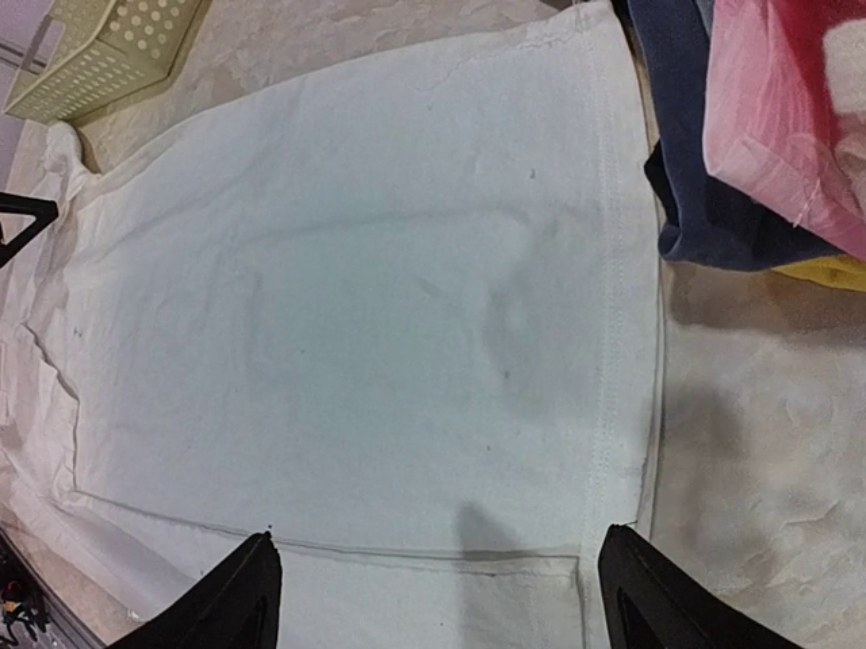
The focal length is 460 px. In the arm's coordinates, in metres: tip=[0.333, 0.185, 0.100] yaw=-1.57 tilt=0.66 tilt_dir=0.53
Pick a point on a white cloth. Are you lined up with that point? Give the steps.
White cloth: pixel (347, 321)
Going straight down, the gripper lands at: (522, 479)
Gap right in the image: about -0.079 m
Gap up in the image: about 0.069 m
Image right, in the arm's axes = (cos(yaw), sin(yaw)) = (cos(-1.57), sin(-1.57)) = (0.001, -1.000)
Image up, in the arm's axes = (-sin(yaw), cos(yaw)) = (1.000, 0.001)
Move = gap right * image right + gap up * image up = -0.079 * (0.001, -1.000) + 0.069 * (1.000, 0.001) = (0.069, 0.079) m
Target = tip + move = (0.333, 0.185) + (0.069, 0.079) = (0.402, 0.264) m
Distance to move = sqrt(0.069^2 + 0.079^2) = 0.105 m
Lined up (within 0.02 m)? 0.105 >= 0.02, so no
